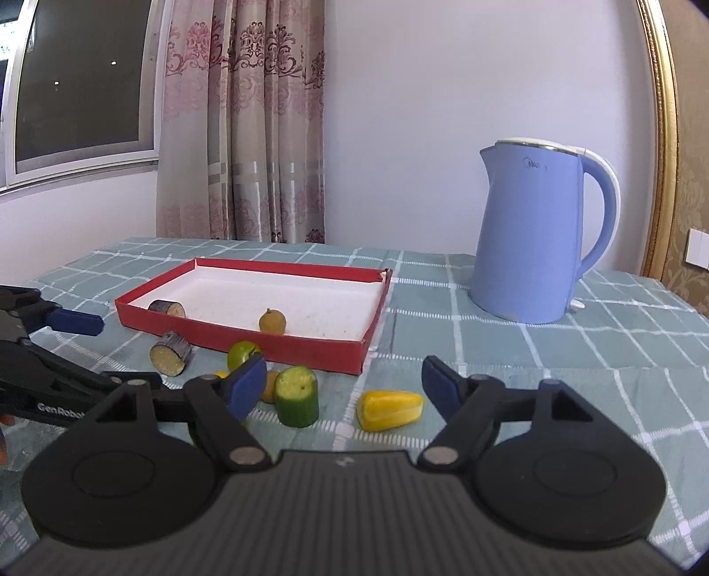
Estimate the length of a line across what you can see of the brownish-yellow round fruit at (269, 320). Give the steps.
Actual size ≈ 2.9 cm
Edges: (259, 319), (286, 324)
Size in the image = √((286 - 259)² + (324 - 319)²) = 27 px
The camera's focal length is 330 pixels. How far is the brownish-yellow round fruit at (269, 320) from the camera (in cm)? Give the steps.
Distance from the camera = focal length × actual size / size in the image = 330 × 2.9 / 27 = 35.4 cm
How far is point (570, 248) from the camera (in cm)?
34.9
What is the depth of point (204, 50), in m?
0.79
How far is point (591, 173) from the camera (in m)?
0.32
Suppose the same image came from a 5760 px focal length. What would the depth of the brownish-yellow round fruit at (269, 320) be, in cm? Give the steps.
Distance from the camera = focal length × actual size / size in the image = 5760 × 2.9 / 27 = 618.7 cm
